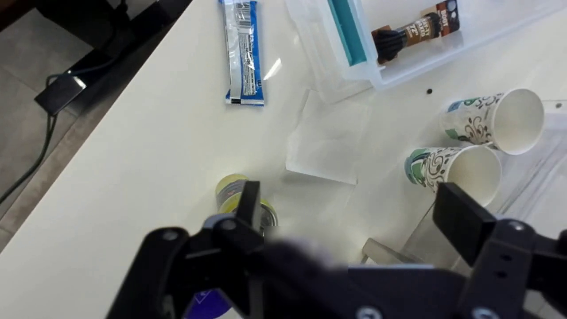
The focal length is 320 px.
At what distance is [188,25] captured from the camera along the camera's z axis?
1.339ft

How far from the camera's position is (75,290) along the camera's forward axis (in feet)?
1.373

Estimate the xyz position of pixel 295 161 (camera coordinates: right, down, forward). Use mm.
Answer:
(14, 0, 470)

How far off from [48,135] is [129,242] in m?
0.917

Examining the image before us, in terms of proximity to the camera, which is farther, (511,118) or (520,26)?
(511,118)

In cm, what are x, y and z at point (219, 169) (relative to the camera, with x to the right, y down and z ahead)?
(-9.1, 1.2, 44.4)

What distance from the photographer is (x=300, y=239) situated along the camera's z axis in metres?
0.489

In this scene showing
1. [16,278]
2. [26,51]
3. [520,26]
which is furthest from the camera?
[26,51]

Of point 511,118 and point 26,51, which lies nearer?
point 511,118

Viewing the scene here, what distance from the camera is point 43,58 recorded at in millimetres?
1061

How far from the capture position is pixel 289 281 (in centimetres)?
8.2

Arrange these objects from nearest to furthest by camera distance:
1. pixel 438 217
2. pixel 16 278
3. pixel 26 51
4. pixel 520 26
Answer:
1. pixel 438 217
2. pixel 520 26
3. pixel 16 278
4. pixel 26 51

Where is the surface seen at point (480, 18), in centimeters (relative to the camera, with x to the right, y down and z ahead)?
(30.8, -22.5, 51.4)

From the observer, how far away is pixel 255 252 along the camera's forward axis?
93mm

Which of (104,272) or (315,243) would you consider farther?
(315,243)

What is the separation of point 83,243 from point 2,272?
9.3cm

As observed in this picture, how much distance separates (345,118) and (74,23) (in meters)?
0.571

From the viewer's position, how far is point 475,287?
7.7cm

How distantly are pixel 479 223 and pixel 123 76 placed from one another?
1.237 m

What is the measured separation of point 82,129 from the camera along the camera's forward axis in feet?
3.716

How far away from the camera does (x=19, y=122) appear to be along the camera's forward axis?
1075mm

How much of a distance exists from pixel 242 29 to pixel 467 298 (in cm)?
40.0

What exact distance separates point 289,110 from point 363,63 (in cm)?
14.0
